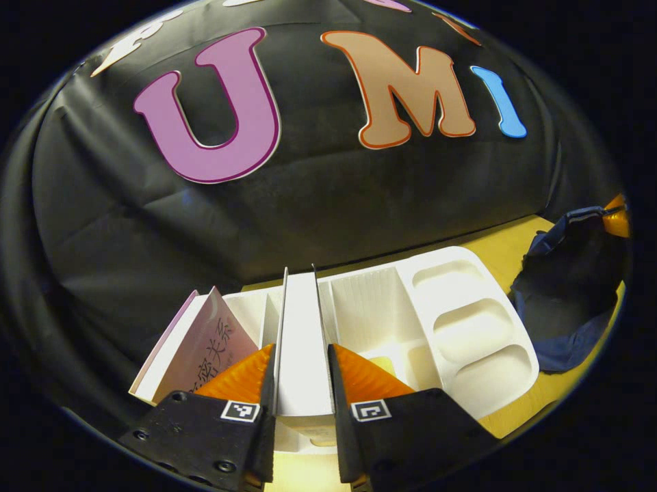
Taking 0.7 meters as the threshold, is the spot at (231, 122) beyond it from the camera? no
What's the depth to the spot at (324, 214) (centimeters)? 42.6 centimeters
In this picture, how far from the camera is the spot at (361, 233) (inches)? 18.6 inches
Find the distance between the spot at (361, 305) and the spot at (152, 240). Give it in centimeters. 45.7 centimeters
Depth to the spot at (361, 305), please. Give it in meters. 0.275 meters
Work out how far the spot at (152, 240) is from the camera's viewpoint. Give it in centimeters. 37.5 centimeters
